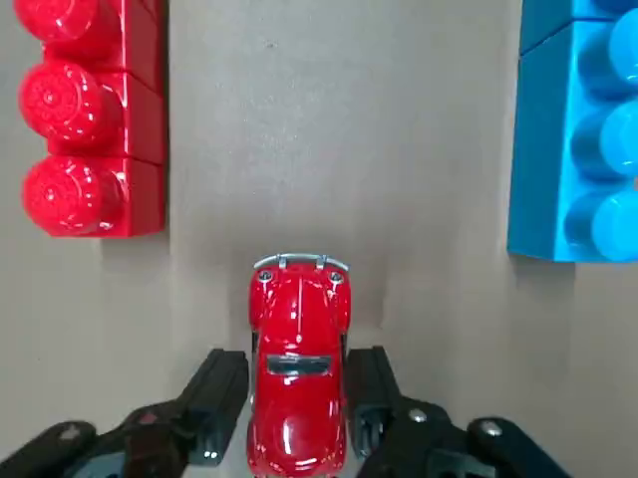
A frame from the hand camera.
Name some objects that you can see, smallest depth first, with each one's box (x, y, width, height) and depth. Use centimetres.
- red toy block: [20, 61, 147, 103]; 12.6 cm
- red toy block: [14, 0, 149, 94]; 13.2 cm
- red toy block: [23, 155, 141, 83]; 13.8 cm
- blue toy block: [507, 9, 131, 253]; 15.3 cm

